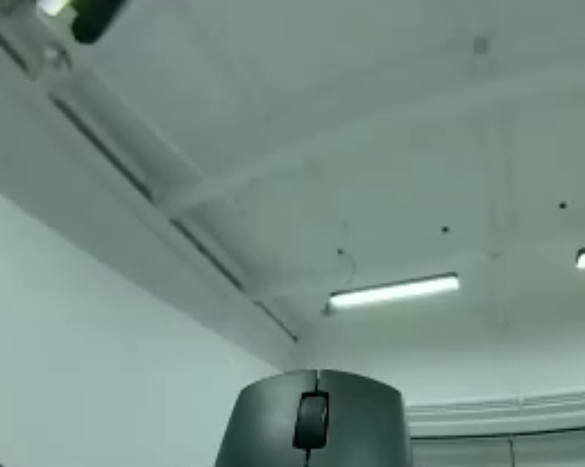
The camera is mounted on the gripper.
How far is the surface at (384,255) from the surface at (554,143)? (Unit: meters) ~1.85 m
How far is the surface at (540,207) from the surface at (123,291)? (Unit: meters) ~3.59 m
How far is the surface at (89,397) from the surface at (173,357)? (Unit: meters) ~0.86 m
Distance of the surface at (384,255) from the lens? (Unit: meters) ~3.43 m
